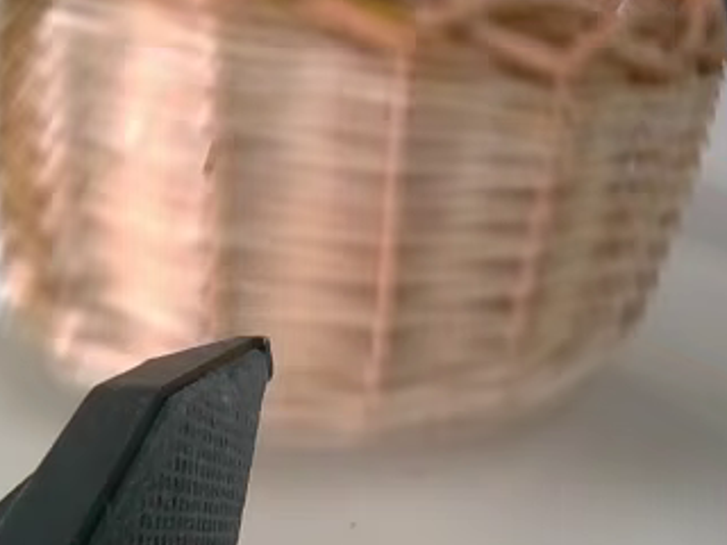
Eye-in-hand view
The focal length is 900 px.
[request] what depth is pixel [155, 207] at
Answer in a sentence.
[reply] Pixel [155, 207] appears at a camera distance of 194 mm.
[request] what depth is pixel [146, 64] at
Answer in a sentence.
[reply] Pixel [146, 64] appears at a camera distance of 180 mm.
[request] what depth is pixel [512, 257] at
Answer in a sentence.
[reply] Pixel [512, 257] appears at a camera distance of 201 mm.
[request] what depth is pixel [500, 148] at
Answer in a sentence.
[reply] Pixel [500, 148] appears at a camera distance of 184 mm.
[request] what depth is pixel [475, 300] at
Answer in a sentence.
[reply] Pixel [475, 300] appears at a camera distance of 205 mm.
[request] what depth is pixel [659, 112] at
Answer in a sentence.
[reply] Pixel [659, 112] appears at a camera distance of 206 mm.
